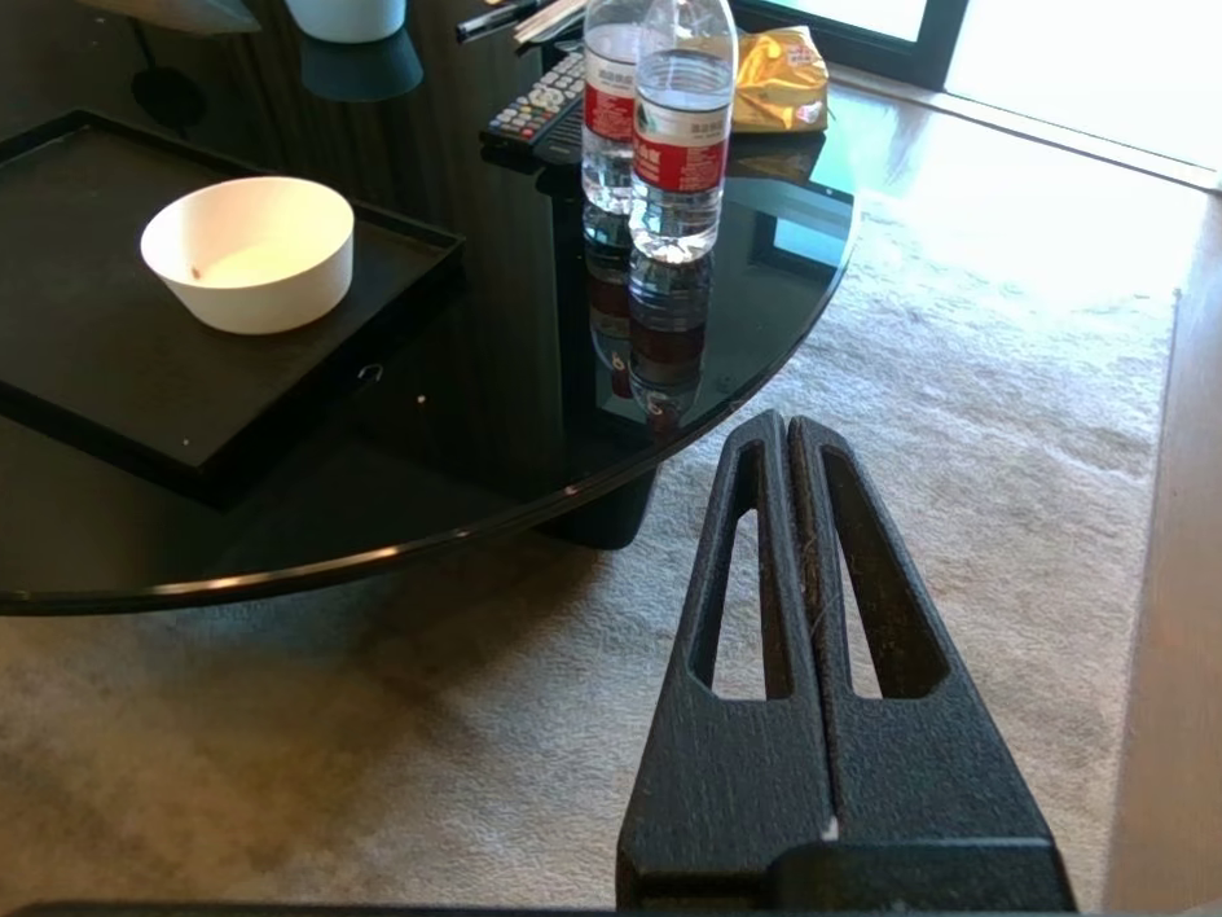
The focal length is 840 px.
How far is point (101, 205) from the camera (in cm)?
58.3
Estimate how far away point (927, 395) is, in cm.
120.9
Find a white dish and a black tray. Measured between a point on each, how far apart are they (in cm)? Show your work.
White dish: at (249, 244), depth ~ 54.8 cm
Black tray: at (42, 325), depth ~ 49.6 cm
Offset in the image plane ~ 11.4 cm
Depth offset = 54.8 - 49.6 = 5.2 cm
Distance = sqrt(offset in the image plane**2 + depth offset**2) = sqrt(11.4**2 + 5.2**2) = 12.5 cm
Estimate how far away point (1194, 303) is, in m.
1.441
